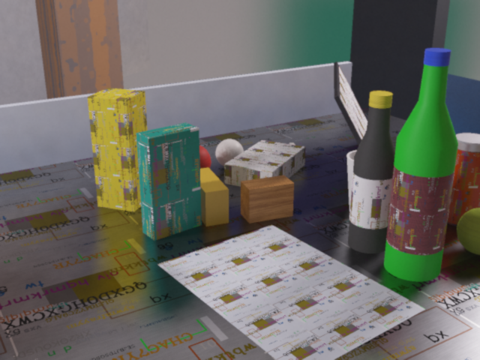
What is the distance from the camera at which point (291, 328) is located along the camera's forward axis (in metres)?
0.70

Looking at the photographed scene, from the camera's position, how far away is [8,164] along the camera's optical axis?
4.138 ft

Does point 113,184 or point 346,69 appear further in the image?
point 346,69

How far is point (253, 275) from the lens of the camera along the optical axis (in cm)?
81.1

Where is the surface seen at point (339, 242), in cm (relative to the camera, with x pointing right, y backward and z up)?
(15.1, -90.1, -9.5)

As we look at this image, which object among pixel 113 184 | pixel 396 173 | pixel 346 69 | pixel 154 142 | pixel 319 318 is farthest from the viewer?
pixel 346 69

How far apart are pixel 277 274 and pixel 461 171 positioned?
0.34 metres

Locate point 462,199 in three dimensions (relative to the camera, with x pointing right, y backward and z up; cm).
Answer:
(34.7, -92.7, -3.1)

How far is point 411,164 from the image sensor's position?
745 mm

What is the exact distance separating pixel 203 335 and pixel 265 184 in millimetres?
336

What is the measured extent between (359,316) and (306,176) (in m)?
0.47

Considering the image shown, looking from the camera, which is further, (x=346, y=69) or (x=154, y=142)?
(x=346, y=69)

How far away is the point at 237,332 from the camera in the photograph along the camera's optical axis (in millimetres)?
693

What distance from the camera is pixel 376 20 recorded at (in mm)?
2976

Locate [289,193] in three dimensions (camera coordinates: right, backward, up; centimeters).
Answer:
(8.0, -97.0, -2.1)

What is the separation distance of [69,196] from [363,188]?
53.0 cm

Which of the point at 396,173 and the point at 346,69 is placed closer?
the point at 396,173

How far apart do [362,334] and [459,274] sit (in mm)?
208

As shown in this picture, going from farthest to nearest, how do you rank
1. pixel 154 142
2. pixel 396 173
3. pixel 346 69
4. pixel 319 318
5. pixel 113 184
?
pixel 346 69 > pixel 113 184 > pixel 154 142 > pixel 396 173 > pixel 319 318

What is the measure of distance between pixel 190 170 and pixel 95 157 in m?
0.18

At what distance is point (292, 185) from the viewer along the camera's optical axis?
96.8 centimetres

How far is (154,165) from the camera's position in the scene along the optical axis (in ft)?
2.84

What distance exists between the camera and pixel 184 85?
1.42 m
